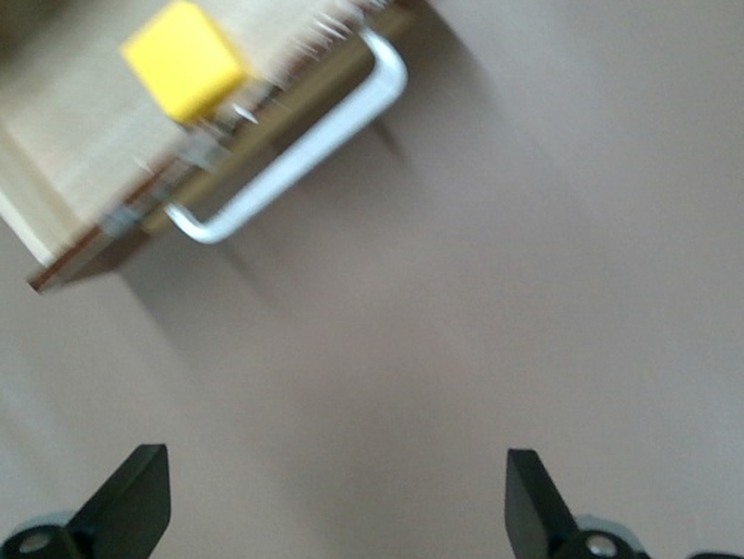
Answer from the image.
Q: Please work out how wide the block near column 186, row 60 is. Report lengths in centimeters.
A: About 6.1 cm.
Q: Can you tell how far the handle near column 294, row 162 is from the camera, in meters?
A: Depth: 0.343 m.
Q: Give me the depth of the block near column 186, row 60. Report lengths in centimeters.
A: It's 32.4 cm away.
